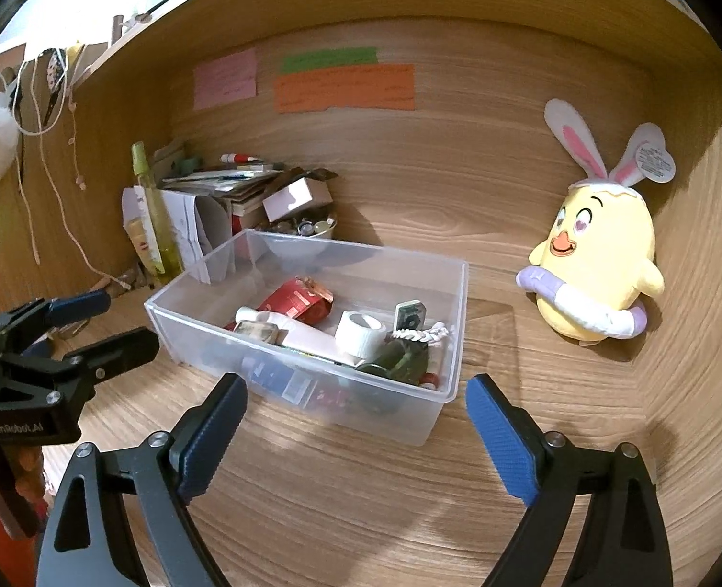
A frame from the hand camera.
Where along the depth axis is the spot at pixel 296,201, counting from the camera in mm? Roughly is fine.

Around 365 millimetres

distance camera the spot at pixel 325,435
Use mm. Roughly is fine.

Around 205 millimetres

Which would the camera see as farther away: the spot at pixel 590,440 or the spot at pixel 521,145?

The spot at pixel 521,145

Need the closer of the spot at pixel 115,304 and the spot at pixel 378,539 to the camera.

The spot at pixel 378,539

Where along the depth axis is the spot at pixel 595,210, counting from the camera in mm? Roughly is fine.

Around 211 millimetres

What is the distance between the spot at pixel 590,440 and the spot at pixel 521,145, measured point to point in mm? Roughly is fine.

Around 334 millimetres

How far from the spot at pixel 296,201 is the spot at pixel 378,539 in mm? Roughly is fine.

Around 368 millimetres

